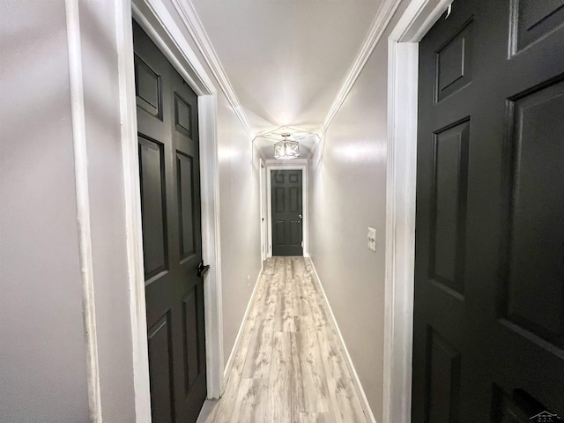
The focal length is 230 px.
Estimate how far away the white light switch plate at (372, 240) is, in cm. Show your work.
Opposite edges: (371, 227), (371, 250)
Actual span ≈ 13.3 cm
Span in pixels = 250 - 227 = 23 px
Distance from the camera = focal length · actual span / span in pixels = 230 · 13.3 / 23 = 133.0 cm
